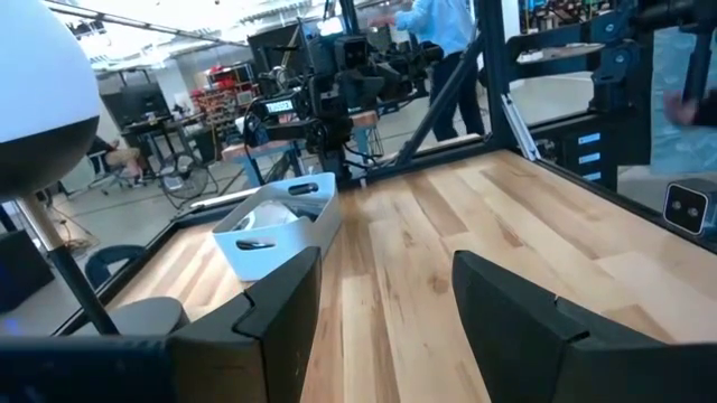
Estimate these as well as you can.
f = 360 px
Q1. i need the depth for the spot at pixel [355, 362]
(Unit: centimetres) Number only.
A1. 34.3

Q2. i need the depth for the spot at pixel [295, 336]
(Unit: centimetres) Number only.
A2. 7.9

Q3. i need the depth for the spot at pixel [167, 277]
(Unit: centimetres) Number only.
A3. 62.9

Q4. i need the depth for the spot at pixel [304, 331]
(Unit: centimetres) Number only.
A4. 8.7

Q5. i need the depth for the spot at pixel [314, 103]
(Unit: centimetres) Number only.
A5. 67.3

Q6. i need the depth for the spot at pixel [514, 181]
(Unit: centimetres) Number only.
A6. 64.9

